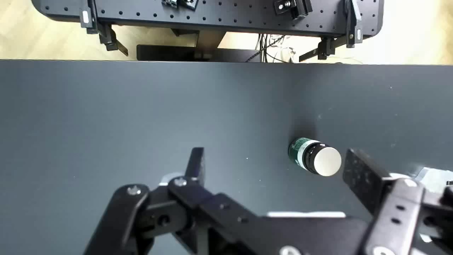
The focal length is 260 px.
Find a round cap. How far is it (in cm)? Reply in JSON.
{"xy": [327, 158], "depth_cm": 48.8}
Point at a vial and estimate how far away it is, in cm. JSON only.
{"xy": [312, 154], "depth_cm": 50.0}
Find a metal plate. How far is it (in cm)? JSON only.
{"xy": [241, 16], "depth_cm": 52.3}
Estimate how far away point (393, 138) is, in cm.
63.4
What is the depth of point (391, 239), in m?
0.075
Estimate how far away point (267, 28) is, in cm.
53.6
